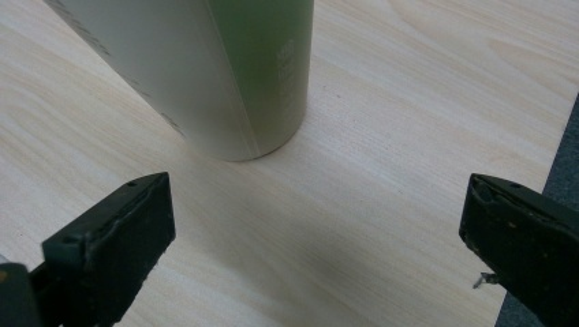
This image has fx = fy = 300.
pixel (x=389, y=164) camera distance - 16.5 cm.
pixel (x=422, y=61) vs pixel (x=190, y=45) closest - Pixel (x=190, y=45).
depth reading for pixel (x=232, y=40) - 7.7 cm.
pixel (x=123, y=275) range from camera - 6.6 cm.
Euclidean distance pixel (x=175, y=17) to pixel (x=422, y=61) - 16.4 cm.
